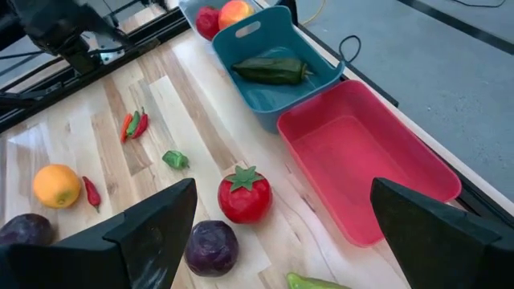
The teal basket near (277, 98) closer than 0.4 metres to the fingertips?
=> Yes.
